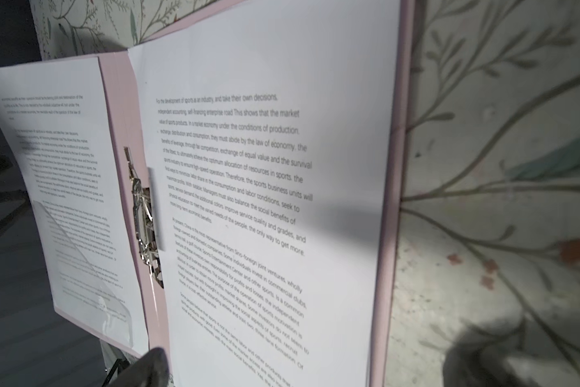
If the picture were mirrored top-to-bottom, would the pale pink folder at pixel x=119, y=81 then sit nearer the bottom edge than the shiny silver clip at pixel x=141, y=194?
yes
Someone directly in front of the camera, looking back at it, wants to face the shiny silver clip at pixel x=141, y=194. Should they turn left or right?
right
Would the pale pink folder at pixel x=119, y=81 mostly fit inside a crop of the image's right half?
no
